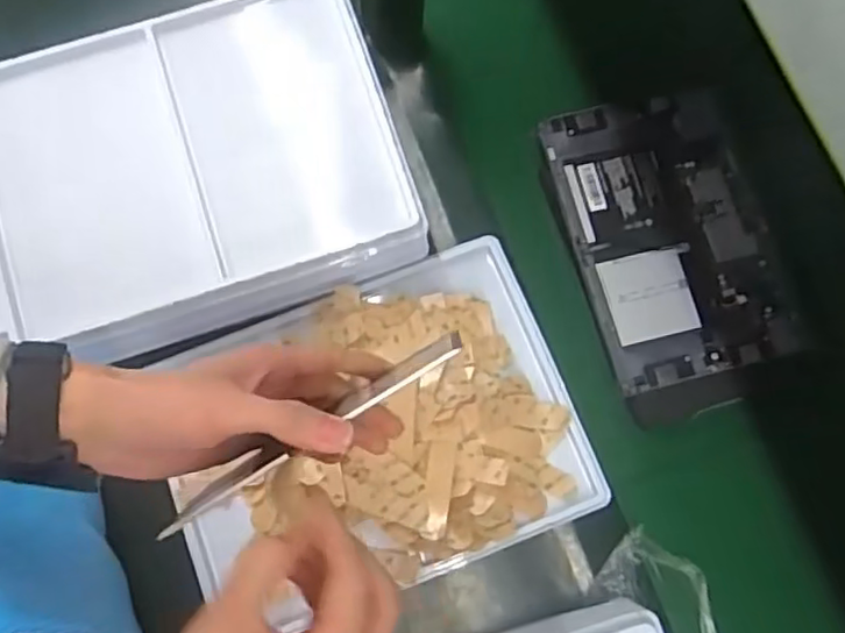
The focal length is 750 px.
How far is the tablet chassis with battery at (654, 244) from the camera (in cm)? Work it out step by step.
Opposite edges: (618, 106), (717, 376)
Real size ≈ 24.8 cm
Apparent size = √((717 - 618)² + (376 - 106)²) = 288 px
Distance from the camera = focal length · real size / apparent size = 750 · 24.8 / 288 = 64.6 cm
